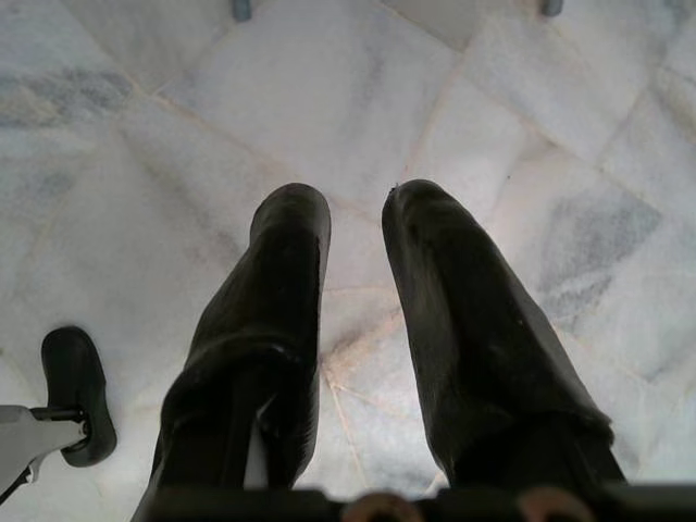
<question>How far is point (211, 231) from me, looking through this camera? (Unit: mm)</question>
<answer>619 millimetres</answer>
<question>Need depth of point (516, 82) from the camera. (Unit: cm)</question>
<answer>65.4 centimetres</answer>
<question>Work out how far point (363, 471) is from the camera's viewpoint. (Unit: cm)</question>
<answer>64.1 centimetres</answer>
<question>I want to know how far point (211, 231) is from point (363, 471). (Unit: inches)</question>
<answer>16.2 inches</answer>
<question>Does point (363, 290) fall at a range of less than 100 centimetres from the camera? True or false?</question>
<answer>true</answer>
